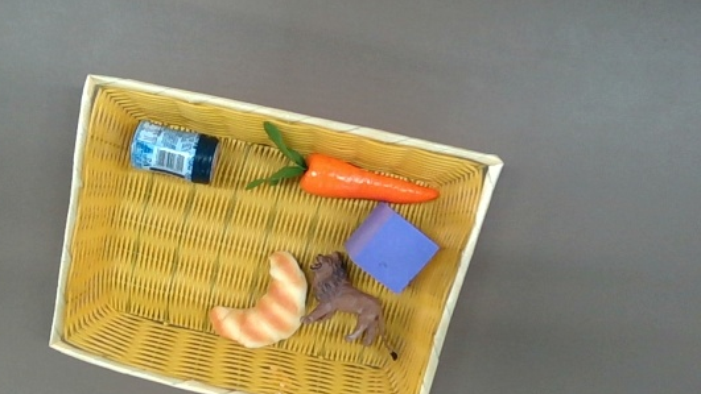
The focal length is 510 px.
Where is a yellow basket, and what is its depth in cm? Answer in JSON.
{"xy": [252, 388], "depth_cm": 44.9}
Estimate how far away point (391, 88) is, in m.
0.471
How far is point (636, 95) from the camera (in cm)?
46.8
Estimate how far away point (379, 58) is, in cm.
46.5
